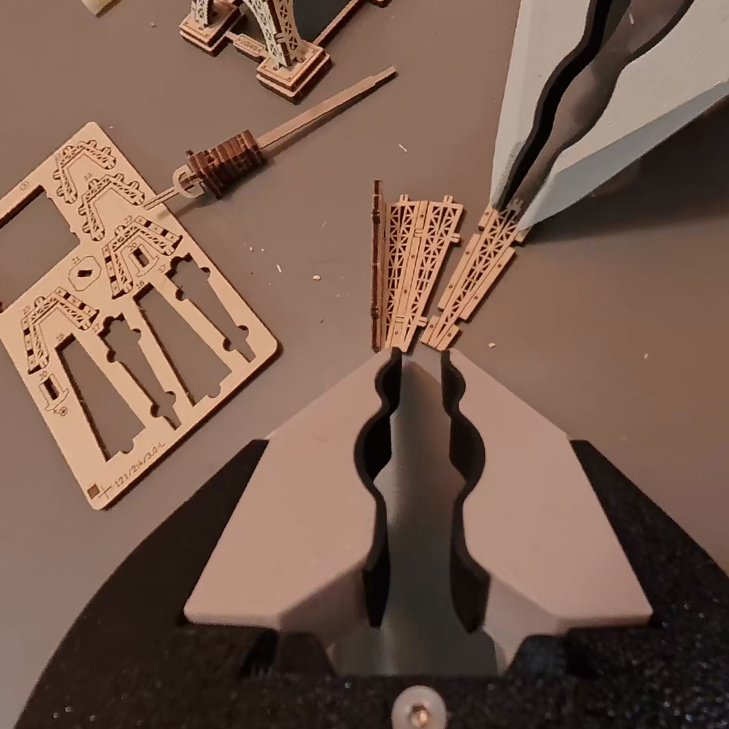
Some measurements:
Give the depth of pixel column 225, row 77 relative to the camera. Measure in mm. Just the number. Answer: 234
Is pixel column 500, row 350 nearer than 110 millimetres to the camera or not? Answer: no
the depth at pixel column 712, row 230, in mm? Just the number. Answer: 138
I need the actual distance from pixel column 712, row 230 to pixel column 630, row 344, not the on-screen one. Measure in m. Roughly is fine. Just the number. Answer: 0.05
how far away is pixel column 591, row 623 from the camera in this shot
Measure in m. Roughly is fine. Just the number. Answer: 0.06
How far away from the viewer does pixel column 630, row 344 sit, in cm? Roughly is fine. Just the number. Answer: 13
